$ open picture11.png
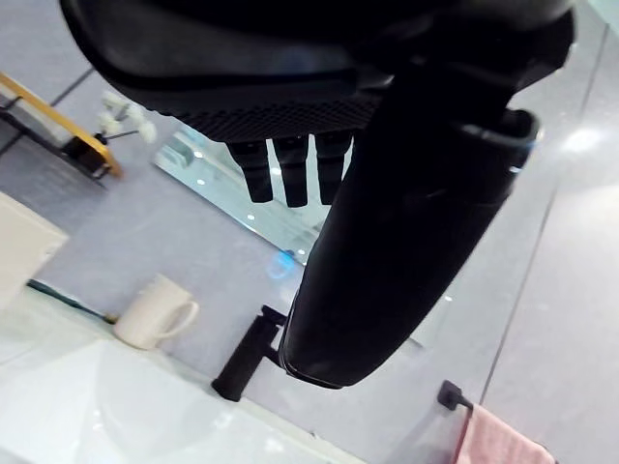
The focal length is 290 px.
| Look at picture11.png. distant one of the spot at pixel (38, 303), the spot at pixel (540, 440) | The spot at pixel (540, 440) |
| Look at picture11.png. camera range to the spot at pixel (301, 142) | 11.9 cm |
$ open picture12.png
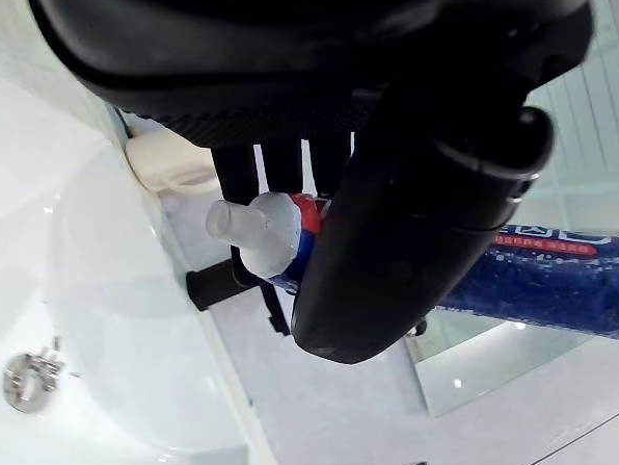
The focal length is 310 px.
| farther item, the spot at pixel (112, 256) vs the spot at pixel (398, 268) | The spot at pixel (112, 256) |
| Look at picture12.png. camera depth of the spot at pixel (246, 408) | 55.1 cm |
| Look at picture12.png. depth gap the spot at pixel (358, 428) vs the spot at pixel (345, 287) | 53.3 cm |
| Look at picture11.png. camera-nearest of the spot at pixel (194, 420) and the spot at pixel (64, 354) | The spot at pixel (64, 354) |
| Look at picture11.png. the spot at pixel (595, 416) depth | 89.0 cm |
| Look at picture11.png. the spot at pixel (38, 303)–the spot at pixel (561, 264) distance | 129.5 cm |
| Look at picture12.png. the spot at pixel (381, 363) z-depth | 59.7 cm |
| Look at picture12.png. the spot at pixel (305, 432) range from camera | 58.3 cm |
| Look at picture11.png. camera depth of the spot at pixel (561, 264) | 92.8 cm |
